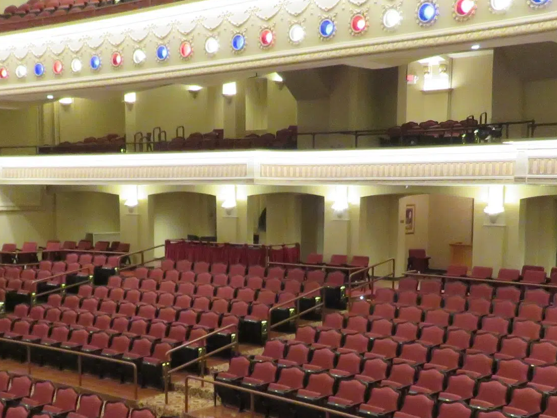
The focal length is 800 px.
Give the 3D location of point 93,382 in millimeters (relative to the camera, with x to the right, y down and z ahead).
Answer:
(-2687, 2518, 11276)

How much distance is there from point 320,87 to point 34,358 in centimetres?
863

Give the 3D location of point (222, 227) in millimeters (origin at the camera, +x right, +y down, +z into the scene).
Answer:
(-1247, 437, 17617)

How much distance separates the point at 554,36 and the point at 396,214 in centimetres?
586

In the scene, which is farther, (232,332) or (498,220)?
(498,220)

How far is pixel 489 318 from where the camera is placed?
33.4 ft

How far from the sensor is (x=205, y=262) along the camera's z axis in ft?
53.1

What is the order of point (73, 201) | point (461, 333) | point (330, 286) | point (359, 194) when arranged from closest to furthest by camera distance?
point (461, 333) < point (330, 286) < point (359, 194) < point (73, 201)

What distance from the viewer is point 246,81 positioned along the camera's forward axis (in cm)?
2029

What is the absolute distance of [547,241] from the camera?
567 inches

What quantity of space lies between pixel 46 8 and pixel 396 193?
926 cm

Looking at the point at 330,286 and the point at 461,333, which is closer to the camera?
the point at 461,333

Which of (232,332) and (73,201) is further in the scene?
(73,201)

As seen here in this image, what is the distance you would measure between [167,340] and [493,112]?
26.1 feet

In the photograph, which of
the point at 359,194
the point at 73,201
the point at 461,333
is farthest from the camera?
the point at 73,201

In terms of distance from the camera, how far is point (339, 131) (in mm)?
17061

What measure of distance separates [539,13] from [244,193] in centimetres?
776

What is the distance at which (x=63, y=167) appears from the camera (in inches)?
754

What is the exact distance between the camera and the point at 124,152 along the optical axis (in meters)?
18.9

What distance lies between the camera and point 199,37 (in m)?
15.1

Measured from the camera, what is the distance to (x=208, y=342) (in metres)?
11.4

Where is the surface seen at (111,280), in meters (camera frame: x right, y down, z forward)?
(-3.21, 1.39, 15.20)

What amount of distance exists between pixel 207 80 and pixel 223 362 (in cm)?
662
